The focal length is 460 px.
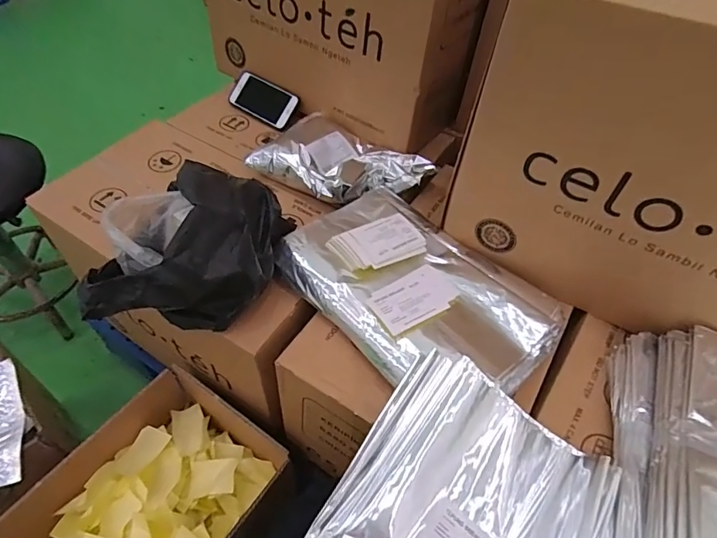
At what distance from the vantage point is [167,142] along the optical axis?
75.4 cm

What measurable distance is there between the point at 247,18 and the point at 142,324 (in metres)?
0.55

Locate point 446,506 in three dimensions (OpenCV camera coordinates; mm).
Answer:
(78, 213, 412)

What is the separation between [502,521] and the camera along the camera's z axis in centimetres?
41.8

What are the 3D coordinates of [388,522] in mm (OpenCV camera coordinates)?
(25, 220, 397)

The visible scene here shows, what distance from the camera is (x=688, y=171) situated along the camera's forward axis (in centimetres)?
42.4

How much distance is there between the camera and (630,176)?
45.1 cm

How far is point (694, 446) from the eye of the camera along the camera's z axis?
42.6 cm

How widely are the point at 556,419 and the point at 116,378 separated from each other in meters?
0.91

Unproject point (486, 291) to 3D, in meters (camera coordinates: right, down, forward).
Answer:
(0.150, 0.027, 0.547)

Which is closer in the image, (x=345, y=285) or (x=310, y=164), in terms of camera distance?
(x=345, y=285)

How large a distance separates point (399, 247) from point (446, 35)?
31.5 centimetres

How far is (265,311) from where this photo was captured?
1.855 ft

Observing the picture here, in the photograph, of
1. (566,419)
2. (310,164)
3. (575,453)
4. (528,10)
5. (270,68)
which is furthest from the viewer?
(270,68)

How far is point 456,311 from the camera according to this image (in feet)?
1.72

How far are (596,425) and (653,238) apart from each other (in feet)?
0.67

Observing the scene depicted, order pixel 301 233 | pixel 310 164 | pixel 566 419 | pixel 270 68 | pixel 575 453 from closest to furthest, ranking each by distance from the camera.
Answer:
pixel 575 453 → pixel 566 419 → pixel 301 233 → pixel 310 164 → pixel 270 68

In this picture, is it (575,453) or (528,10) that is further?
(575,453)

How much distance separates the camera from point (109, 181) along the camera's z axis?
27.23 inches

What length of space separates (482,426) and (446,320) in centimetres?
11.9

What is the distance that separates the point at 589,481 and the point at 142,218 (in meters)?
0.54

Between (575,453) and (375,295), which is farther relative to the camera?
(375,295)

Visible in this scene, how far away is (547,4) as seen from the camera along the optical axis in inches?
15.43
